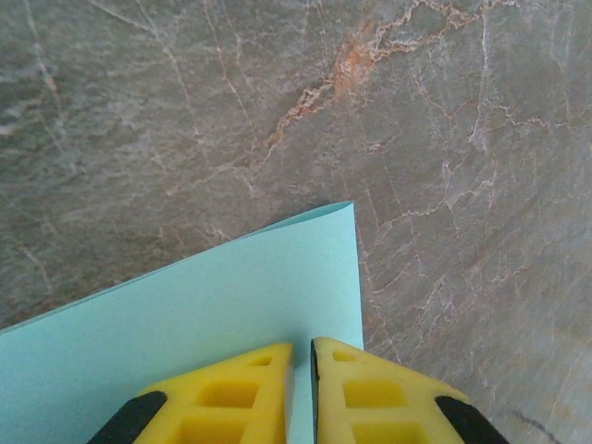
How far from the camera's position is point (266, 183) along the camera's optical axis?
0.079m

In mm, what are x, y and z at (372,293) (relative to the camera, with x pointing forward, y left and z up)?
(110, -24, -21)

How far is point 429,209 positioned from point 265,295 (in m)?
0.066

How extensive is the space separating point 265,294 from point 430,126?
0.072m

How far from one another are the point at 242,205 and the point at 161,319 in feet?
0.091

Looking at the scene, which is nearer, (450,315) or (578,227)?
(450,315)

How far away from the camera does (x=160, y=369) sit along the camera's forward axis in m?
0.072

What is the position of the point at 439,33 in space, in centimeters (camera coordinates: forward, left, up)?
(10.4, -4.3, 5.5)

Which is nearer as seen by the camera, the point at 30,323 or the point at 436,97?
the point at 30,323

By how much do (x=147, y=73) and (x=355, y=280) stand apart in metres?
0.071

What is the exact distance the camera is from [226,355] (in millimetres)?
80

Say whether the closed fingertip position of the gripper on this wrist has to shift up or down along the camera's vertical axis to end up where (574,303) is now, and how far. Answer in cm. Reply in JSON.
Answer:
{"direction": "down", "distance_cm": 2.1}

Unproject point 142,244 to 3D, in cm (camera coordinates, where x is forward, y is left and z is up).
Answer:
(6.6, 2.7, -0.4)

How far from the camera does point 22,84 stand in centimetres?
5.2

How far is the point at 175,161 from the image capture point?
0.067 metres

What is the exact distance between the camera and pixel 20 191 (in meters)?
0.054

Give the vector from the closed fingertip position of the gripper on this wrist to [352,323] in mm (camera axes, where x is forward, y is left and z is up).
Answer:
(10, -16, 6)

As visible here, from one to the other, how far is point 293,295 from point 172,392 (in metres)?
0.034

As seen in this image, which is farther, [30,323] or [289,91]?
[289,91]

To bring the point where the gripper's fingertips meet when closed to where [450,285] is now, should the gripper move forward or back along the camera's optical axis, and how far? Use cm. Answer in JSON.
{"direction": "forward", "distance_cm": 4.4}

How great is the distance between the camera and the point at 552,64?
5.99 inches

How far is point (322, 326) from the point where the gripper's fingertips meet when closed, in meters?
0.010

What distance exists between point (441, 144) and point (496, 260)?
7.2cm

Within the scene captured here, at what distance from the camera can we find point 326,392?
0.212 ft

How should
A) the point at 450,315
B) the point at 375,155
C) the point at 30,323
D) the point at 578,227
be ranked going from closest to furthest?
1. the point at 30,323
2. the point at 375,155
3. the point at 450,315
4. the point at 578,227

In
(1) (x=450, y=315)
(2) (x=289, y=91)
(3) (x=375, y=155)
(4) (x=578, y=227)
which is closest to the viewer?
(2) (x=289, y=91)

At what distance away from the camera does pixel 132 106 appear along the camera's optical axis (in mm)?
61
